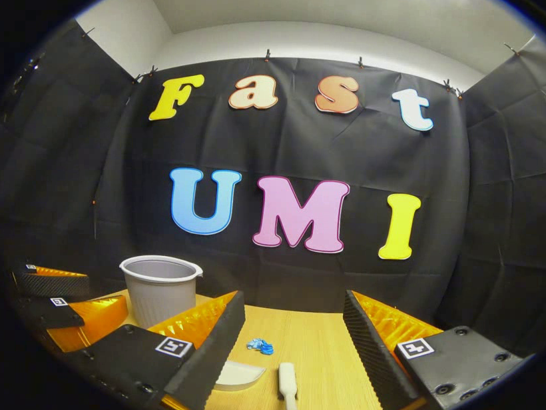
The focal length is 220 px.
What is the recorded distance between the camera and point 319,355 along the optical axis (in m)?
0.43

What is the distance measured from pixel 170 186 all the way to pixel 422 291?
3.842 feet

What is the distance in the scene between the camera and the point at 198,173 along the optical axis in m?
0.82

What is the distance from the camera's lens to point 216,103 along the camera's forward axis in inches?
33.48

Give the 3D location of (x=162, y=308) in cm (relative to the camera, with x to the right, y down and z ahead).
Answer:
(-26.9, 27.6, 40.0)

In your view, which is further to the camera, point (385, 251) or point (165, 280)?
point (385, 251)

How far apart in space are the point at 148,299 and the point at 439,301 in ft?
3.53

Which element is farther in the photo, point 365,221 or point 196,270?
point 365,221

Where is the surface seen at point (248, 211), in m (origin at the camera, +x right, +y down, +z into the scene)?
(-0.090, 0.028, 0.780)

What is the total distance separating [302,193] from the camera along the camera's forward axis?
757 mm

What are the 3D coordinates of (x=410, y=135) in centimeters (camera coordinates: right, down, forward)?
(59.0, -34.3, 73.5)

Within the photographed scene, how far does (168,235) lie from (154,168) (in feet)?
1.13

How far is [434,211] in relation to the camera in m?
0.68

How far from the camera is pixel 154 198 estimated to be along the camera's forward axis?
0.83 m

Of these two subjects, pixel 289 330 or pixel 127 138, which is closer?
pixel 289 330

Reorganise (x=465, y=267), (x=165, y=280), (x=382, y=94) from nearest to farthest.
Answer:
1. (x=165, y=280)
2. (x=465, y=267)
3. (x=382, y=94)

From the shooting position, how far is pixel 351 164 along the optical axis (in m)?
0.75

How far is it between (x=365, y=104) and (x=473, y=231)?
0.80m

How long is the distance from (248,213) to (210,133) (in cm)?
41.8

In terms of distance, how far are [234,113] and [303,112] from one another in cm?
30.0

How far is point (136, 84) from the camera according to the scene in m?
0.88

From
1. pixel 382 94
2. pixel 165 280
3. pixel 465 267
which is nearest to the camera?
pixel 165 280

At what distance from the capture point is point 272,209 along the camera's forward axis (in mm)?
758
